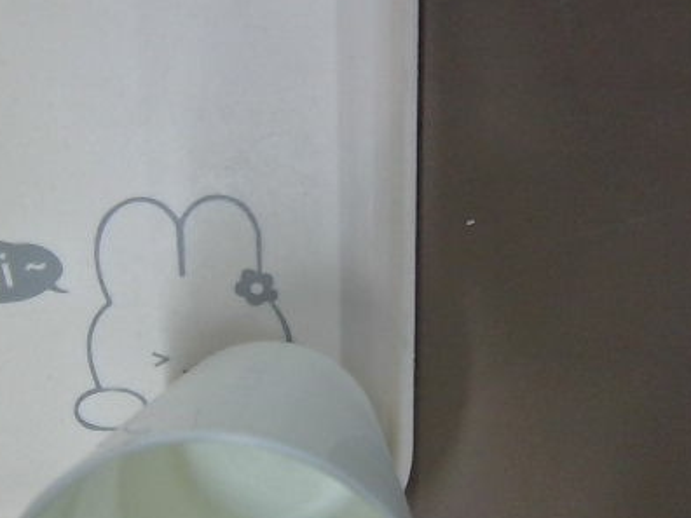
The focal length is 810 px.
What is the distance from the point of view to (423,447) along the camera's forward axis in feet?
0.727

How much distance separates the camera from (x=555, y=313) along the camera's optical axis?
213 mm

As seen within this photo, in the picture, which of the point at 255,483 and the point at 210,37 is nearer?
the point at 210,37

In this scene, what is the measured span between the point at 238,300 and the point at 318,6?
0.250 ft

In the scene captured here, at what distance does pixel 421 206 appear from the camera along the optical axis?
8.18 inches

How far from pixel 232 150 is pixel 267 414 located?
0.079m

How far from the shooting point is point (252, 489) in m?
0.223

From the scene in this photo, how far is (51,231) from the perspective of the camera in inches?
8.27

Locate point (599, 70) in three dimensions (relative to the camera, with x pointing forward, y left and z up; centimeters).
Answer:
(19.9, -6.3, 4.7)

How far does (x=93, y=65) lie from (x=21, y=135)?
0.082ft

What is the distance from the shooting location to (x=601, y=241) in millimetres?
208

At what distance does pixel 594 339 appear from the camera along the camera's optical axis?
214mm

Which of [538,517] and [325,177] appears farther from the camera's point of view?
[538,517]

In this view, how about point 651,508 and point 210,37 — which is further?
point 651,508

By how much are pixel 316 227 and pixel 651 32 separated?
9.6 cm

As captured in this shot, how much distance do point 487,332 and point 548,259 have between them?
0.083ft

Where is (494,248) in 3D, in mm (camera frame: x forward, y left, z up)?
(209, -39, 3)

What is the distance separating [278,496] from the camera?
0.224m

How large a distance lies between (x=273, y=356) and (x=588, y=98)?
4.00 inches

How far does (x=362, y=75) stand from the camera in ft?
0.651

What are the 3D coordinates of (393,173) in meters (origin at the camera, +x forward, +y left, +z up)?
(0.203, -0.012, 0.021)
